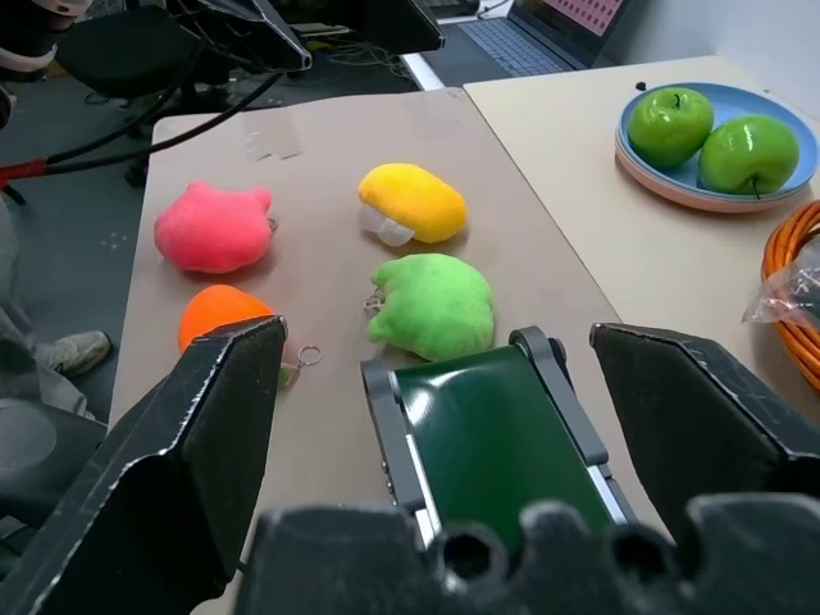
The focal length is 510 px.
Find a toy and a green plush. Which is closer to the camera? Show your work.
Toy: at (214, 231), depth ≈ 40.6 cm
Green plush: at (437, 313), depth ≈ 34.7 cm
Comparison: 34.7 < 40.6
Closer to the camera: green plush
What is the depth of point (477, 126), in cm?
59.8
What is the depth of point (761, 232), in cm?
47.1
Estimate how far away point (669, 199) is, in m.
0.505
